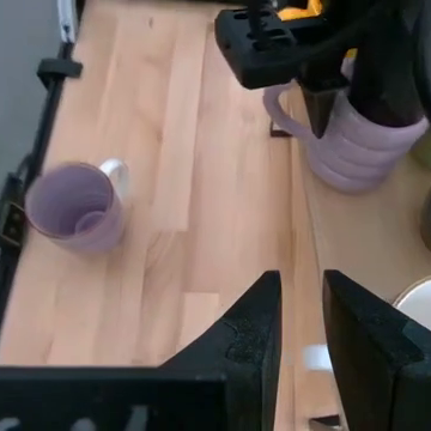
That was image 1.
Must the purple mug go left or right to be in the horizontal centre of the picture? right
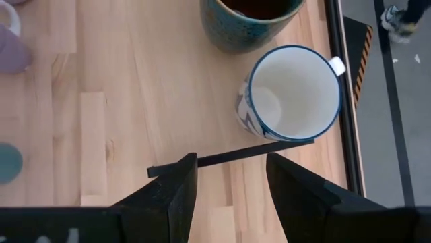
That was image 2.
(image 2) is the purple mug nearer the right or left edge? left
